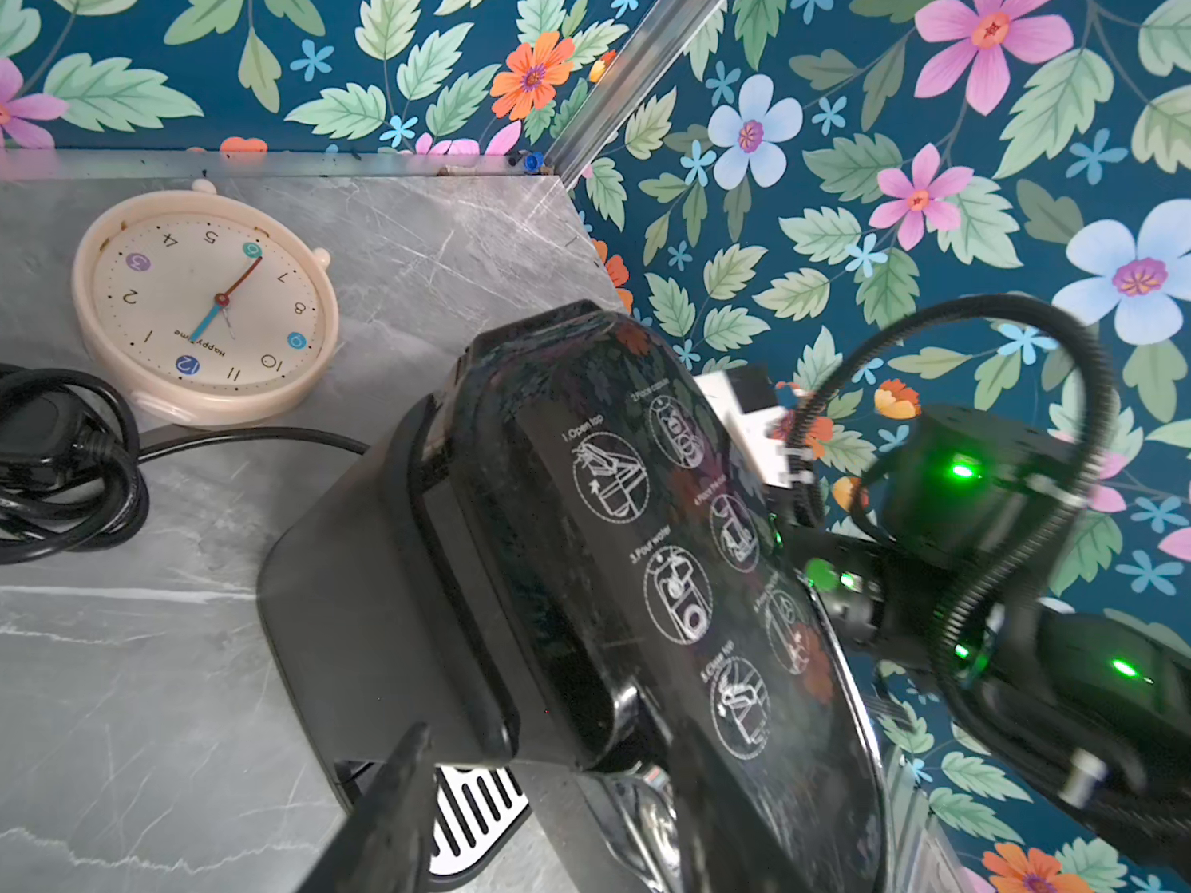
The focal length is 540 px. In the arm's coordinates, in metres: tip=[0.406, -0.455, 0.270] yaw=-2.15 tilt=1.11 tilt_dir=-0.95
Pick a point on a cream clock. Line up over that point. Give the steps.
Cream clock: at (205, 306)
Going straight down, the gripper lands at: (278, 764)
Offset right in the image ~ -0.094 m
Offset up in the image ~ 0.207 m
Image right, in the arm's axes = (cos(yaw), sin(yaw)) = (cos(-2.15), sin(-2.15)) = (-0.547, -0.837)
Image up, in the arm's axes = (-sin(yaw), cos(yaw)) = (0.837, -0.547)
Move = offset right * image right + offset up * image up = -0.094 * (-0.547, -0.837) + 0.207 * (0.837, -0.547) = (0.225, -0.035) m
Goal = tip + move = (0.406, -0.455) + (0.225, -0.035) = (0.631, -0.490) m
Distance to move = sqrt(0.225**2 + (-0.035)**2) = 0.228 m
Lined up already (within 0.02 m)? 0.228 >= 0.02, so no
